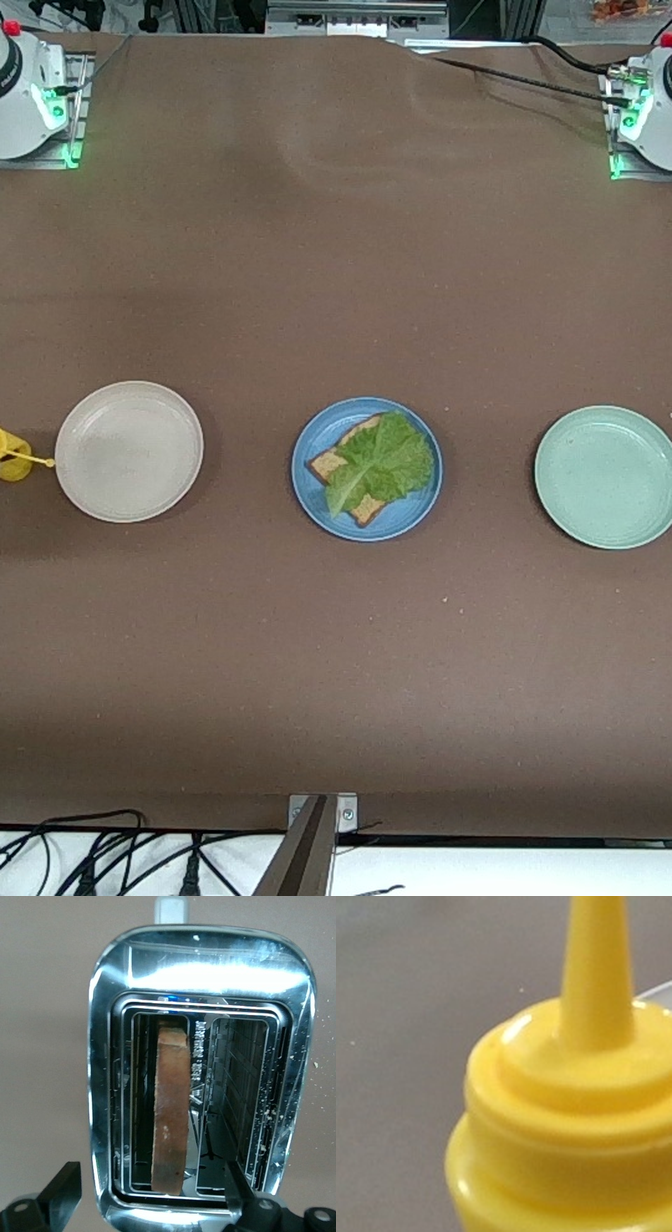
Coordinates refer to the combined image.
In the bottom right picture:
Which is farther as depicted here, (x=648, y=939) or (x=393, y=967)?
(x=393, y=967)

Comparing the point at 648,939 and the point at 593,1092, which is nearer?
the point at 593,1092

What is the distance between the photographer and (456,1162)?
100 millimetres

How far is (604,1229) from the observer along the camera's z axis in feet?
0.294

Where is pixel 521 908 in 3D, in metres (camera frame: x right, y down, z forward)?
(0.016, -0.127, 0.552)

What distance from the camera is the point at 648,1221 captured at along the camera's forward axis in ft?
0.295

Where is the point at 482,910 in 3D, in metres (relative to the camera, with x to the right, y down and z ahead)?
(-0.016, -0.128, 0.571)

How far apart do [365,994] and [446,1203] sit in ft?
0.781

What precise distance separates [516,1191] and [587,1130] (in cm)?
1.4

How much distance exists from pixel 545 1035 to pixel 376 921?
1.792 ft

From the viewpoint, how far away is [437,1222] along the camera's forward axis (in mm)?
292

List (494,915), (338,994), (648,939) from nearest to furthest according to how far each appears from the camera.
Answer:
(648,939) < (338,994) < (494,915)

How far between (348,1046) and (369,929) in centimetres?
19.4

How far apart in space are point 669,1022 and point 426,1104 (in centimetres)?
27.8

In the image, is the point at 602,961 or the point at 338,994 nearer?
the point at 602,961

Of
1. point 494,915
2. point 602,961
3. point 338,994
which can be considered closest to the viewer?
point 602,961

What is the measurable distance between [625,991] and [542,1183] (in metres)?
0.029

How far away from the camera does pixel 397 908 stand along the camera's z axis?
2.065 ft

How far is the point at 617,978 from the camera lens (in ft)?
0.294

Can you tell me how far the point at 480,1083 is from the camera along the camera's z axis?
0.315 feet

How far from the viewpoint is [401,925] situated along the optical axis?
589 millimetres

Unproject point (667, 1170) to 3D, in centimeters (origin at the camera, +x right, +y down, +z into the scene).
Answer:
(2.2, 1.5, 8.9)

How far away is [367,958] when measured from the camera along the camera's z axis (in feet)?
1.812
